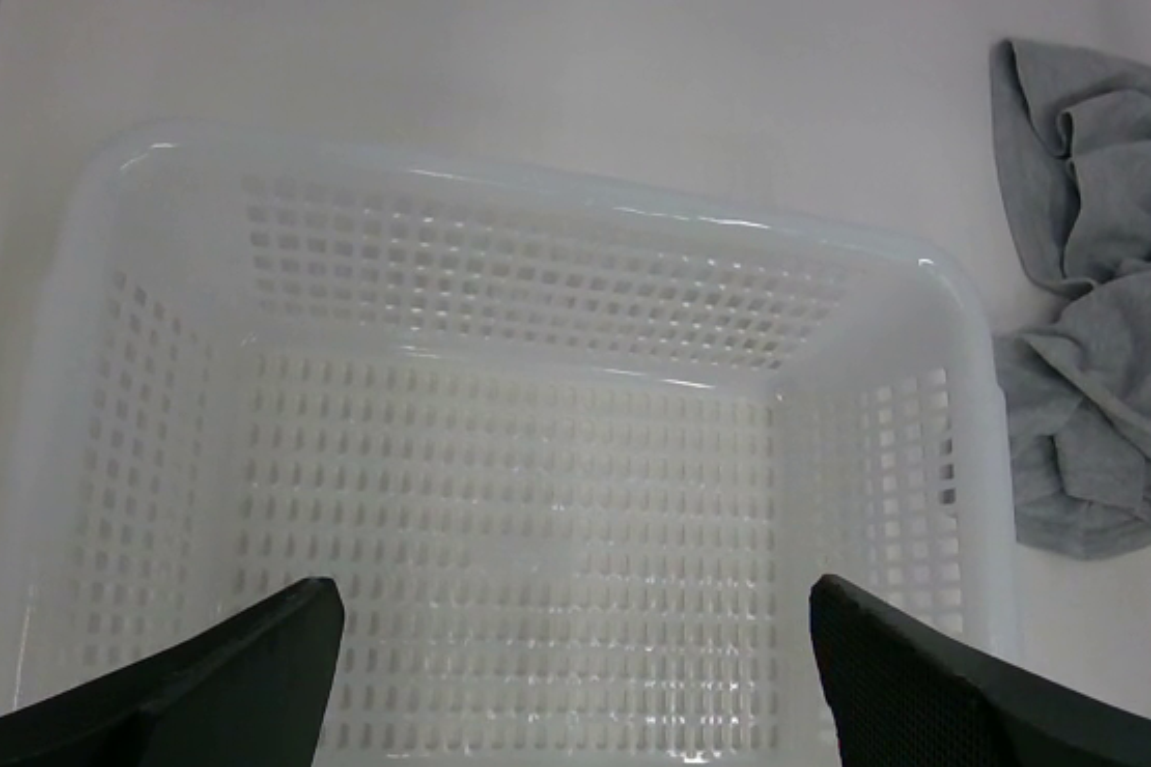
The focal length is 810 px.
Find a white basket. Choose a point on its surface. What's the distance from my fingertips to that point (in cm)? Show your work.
Where the fingertips would meet: at (567, 597), depth ~ 14.9 cm
White basket: at (509, 191), depth ~ 29.2 cm
Ahead = object depth - fingertip depth = 29.2 - 14.9 = 14.3 cm
Right of the fingertips ~ -2.0 cm
Down from the fingertips ~ -12.8 cm
Straight-line distance = sqrt(ahead**2 + right**2 + down**2) = sqrt(14.3**2 + (-2.0)**2 + (-12.8)**2) = 19.3 cm
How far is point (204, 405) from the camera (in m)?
0.34
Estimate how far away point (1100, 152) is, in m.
0.47
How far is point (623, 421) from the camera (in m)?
0.40
